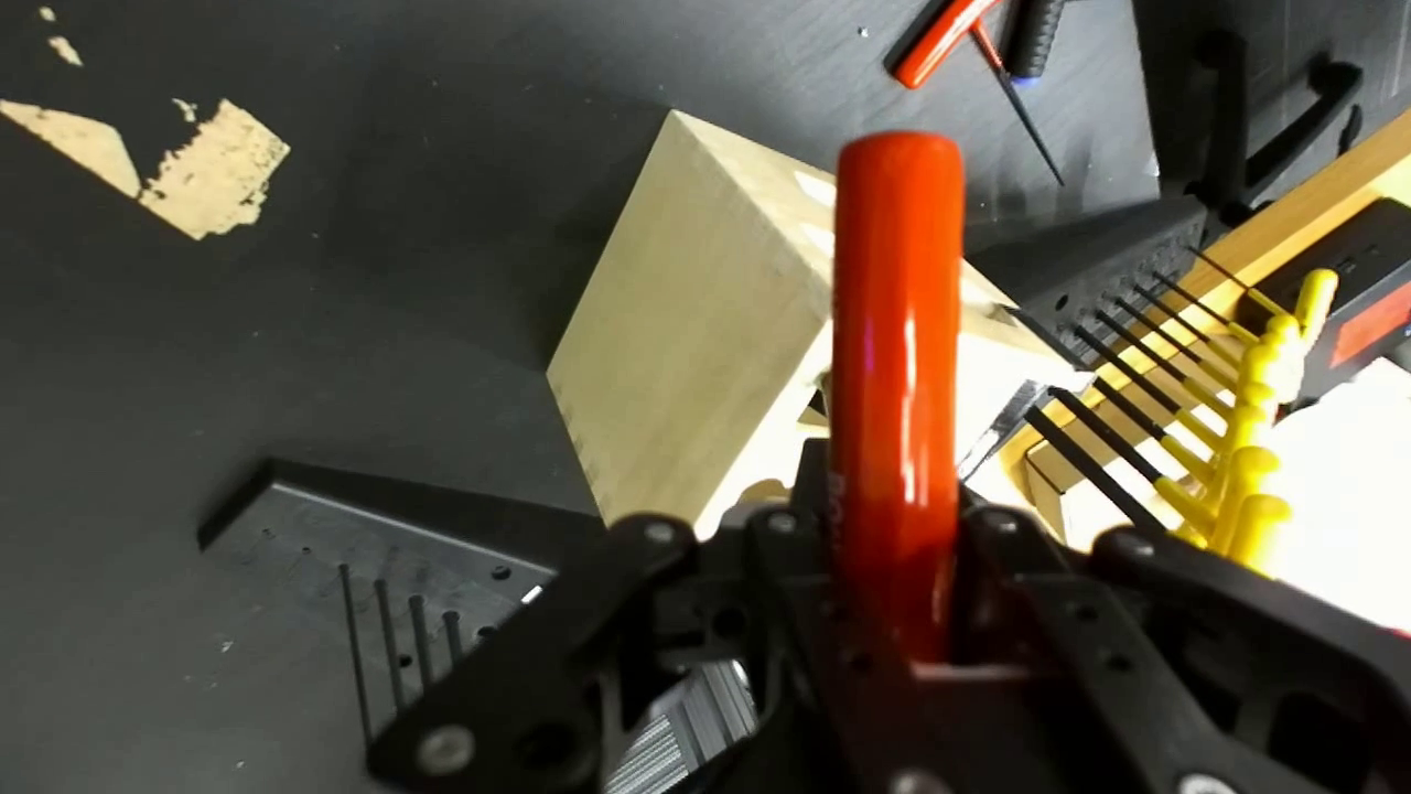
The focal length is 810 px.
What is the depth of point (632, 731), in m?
0.113
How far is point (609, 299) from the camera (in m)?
0.347
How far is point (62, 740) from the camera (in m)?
0.428
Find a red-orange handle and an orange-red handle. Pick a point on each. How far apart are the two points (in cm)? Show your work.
Red-orange handle: pixel (908, 67), depth ≈ 34.9 cm
Orange-red handle: pixel (894, 481), depth ≈ 12.2 cm
Offset across the image ≈ 16.5 cm
Depth offset = 34.9 − 12.2 = 22.7 cm
Total distance = √(offset across the image² + depth offset²) = √(16.5² + 22.7²) = 28.1 cm
